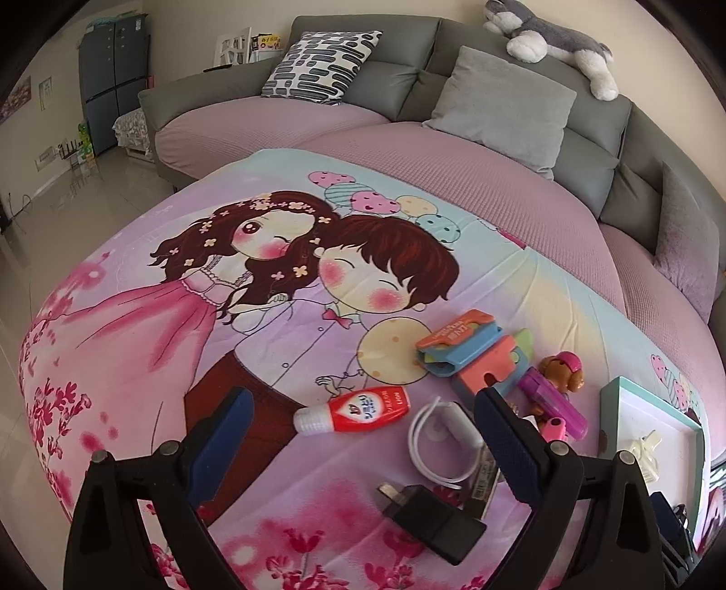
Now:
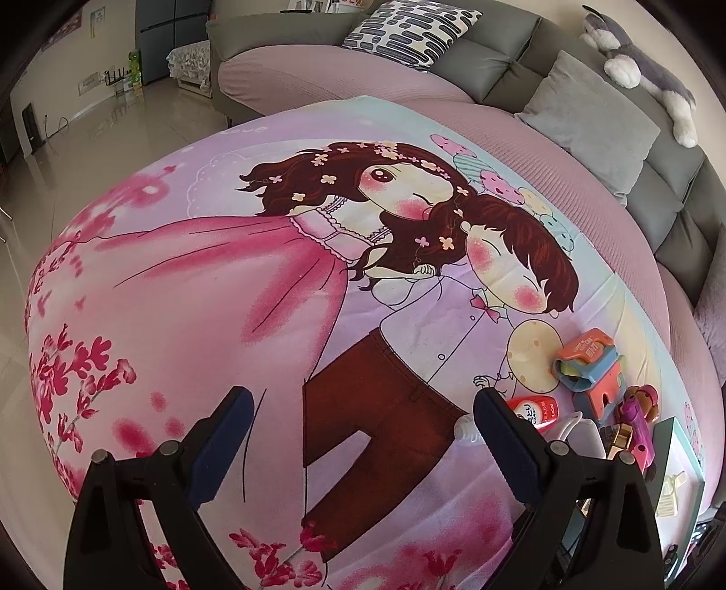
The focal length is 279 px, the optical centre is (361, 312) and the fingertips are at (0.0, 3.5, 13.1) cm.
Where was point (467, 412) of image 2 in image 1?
[306, 406]
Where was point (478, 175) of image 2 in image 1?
[348, 199]
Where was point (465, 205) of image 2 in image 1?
[323, 232]
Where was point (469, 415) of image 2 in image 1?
[307, 408]
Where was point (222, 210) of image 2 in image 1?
[139, 283]
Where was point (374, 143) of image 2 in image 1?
[251, 199]
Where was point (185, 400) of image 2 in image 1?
[118, 414]
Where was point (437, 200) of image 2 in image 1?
[295, 236]
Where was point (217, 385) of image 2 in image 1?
[136, 402]
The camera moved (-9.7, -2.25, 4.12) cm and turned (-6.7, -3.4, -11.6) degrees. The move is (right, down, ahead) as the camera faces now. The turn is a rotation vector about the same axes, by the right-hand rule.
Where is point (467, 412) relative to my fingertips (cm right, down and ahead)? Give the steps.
In image 1: (306, 406)
Lens distortion: too large to triangulate
Depth by eye ≈ 14.9 cm
Right of the camera ≈ 6.2 cm
Down from the camera ≈ 5.9 cm
Offset = (right, down, depth) − fingertips = (6.2, 5.9, 14.9) − (0.0, 3.5, 13.1) = (6.2, 2.4, 1.8) cm
Is that point where the fingertips would close? no
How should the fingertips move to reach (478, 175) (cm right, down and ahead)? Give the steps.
In image 1: (348, 199)
Lens distortion: too large to triangulate
Depth by eye ≈ 26.9 cm
Right of the camera ≈ 13.2 cm
Down from the camera ≈ -15.5 cm
Offset = (right, down, depth) − fingertips = (13.2, -15.5, 26.9) − (0.0, 3.5, 13.1) = (13.2, -19.0, 13.8) cm
Is that point where the fingertips would close? no
